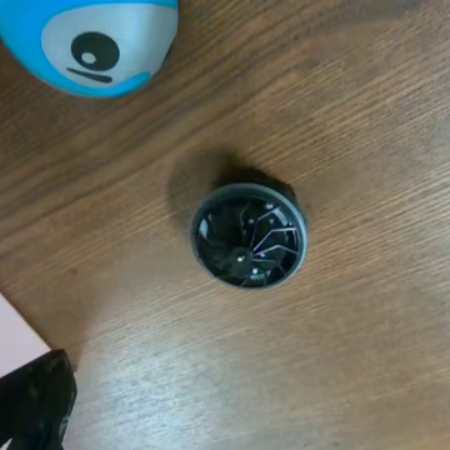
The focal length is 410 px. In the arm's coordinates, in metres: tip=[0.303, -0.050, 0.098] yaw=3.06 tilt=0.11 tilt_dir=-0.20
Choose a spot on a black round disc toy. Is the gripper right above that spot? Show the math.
Black round disc toy: pixel (249, 224)
Going straight down, the gripper lands at: (292, 223)
Gap right in the image ≈ -0.019 m
Gap up in the image ≈ -0.001 m
Image right, in the arm's axes = (cos(yaw), sin(yaw)) = (cos(3.06), sin(3.06)) = (-0.997, 0.082)
Image up, in the arm's axes = (-sin(yaw), cos(yaw)) = (-0.082, -0.997)
Move = gap right × image right + gap up × image up = -0.019 × (-0.997, 0.082) + (-0.001) × (-0.082, -0.997) = (0.019, -0.001) m
New position = tip + move = (0.303, -0.050) + (0.019, -0.001) = (0.322, -0.051) m
Length of the move = √(0.019² + (-0.001)²) = 0.019 m
Lined up (within 0.02 m)? 0.019 < 0.02, so yes
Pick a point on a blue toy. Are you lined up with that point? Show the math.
Blue toy: pixel (90, 44)
Going straight down, the gripper lands at: (292, 223)
Gap right in the image ≈ -0.061 m
Gap up in the image ≈ 0.070 m
Image right, in the arm's axes = (cos(yaw), sin(yaw)) = (cos(3.06), sin(3.06)) = (-0.997, 0.082)
Image up, in the arm's axes = (-sin(yaw), cos(yaw)) = (-0.082, -0.997)
Move = gap right × image right + gap up × image up = -0.061 × (-0.997, 0.082) + 0.070 × (-0.082, -0.997) = (0.055, -0.075) m
New position = tip + move = (0.303, -0.050) + (0.055, -0.075) = (0.358, -0.125) m
Length of the move = √(0.055² + (-0.075)²) = 0.093 m
Lined up (within 0.02 m)? 0.093 ≥ 0.02, so no
